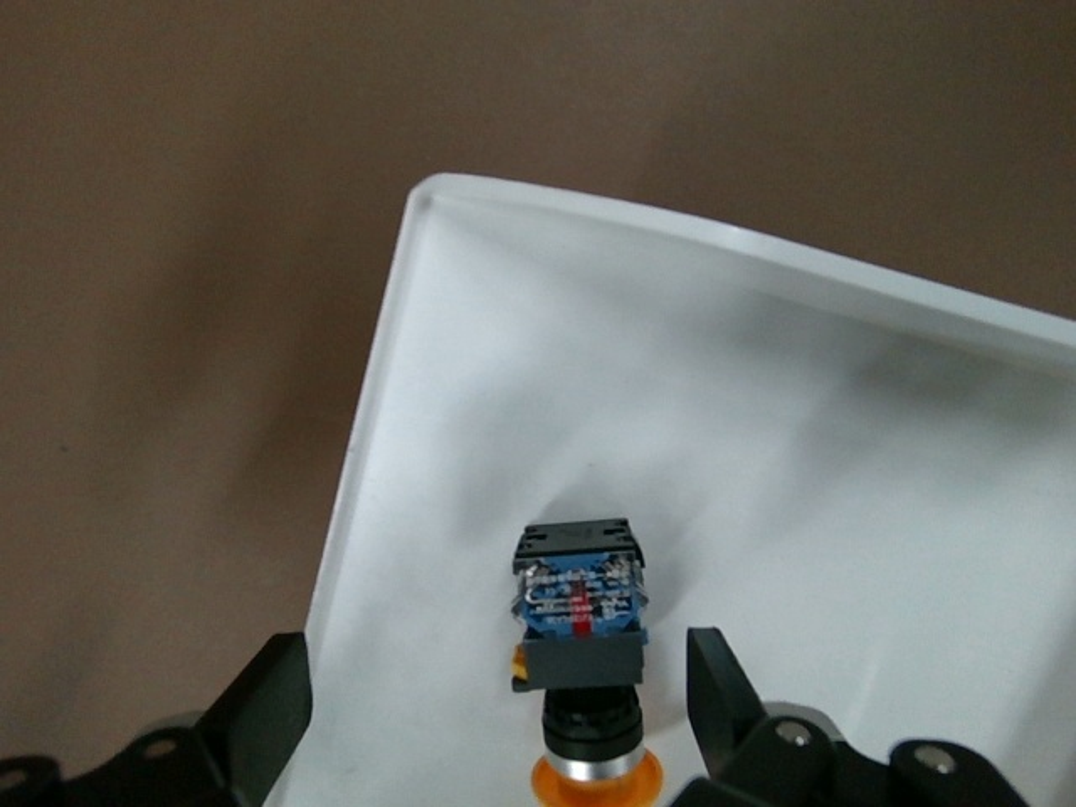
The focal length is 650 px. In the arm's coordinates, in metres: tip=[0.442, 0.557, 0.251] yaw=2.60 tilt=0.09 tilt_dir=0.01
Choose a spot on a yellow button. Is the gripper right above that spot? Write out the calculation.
Yellow button: at (580, 646)
Going straight down, the gripper lands at: (518, 565)
Offset right in the picture ~ 0.020 m
Offset up in the picture ~ -0.020 m
Picture right, in the arm's axes = (cos(yaw), sin(yaw)) = (cos(2.60), sin(2.60)) = (-0.857, 0.516)
Picture up, in the arm's axes = (-sin(yaw), cos(yaw)) = (-0.516, -0.857)
Move = offset right * picture right + offset up * picture up = 0.020 * (-0.857, 0.516) + (-0.020) * (-0.516, -0.857) = (-0.007, 0.027) m
Goal = tip + move = (0.442, 0.557) + (-0.007, 0.027) = (0.435, 0.584) m
Distance to move = sqrt((-0.007)**2 + 0.027**2) = 0.028 m
Lined up (within 0.02 m)? 0.028 >= 0.02, so no
